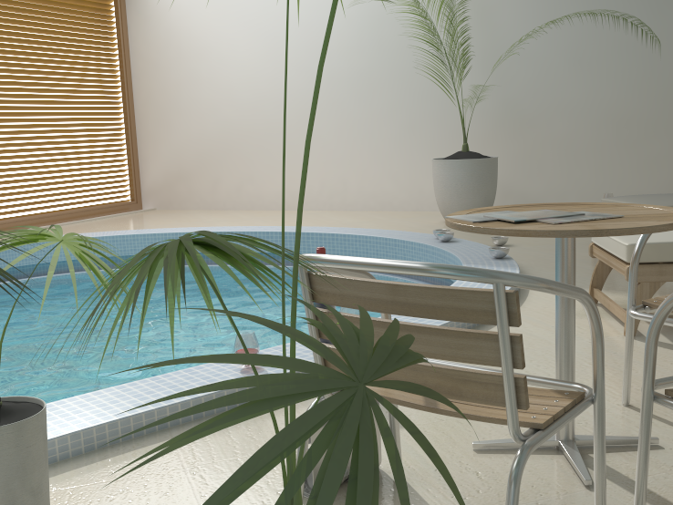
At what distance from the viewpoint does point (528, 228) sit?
2091 mm

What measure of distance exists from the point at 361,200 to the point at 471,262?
441cm

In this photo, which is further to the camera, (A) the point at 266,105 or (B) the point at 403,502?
(A) the point at 266,105

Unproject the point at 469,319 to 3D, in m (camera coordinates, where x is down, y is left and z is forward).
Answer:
(0.13, -0.27, 1.62)

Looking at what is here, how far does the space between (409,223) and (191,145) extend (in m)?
3.71

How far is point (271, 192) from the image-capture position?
33.5 ft

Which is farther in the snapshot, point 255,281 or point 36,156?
point 36,156

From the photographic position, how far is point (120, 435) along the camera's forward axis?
268cm

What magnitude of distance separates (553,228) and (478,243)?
411 cm

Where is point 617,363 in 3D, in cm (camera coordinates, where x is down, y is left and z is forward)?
(45, -115, 329)

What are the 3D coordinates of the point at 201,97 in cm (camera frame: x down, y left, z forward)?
(-200, 173, 1042)

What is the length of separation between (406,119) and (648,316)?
271 inches

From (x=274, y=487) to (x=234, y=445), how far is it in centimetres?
36

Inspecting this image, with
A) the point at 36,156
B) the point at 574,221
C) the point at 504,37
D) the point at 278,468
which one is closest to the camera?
the point at 574,221

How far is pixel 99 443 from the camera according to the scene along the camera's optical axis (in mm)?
2632

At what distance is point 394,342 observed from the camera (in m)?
0.98

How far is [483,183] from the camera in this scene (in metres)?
7.87

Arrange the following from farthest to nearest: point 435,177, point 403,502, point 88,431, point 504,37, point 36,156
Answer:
1. point 36,156
2. point 504,37
3. point 435,177
4. point 88,431
5. point 403,502

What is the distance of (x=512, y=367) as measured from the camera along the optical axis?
1.58 meters

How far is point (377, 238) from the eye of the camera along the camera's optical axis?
22.5 ft

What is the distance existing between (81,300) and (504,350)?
17.5ft

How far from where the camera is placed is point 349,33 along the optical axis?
30.9 feet

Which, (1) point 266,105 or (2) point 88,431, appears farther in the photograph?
(1) point 266,105
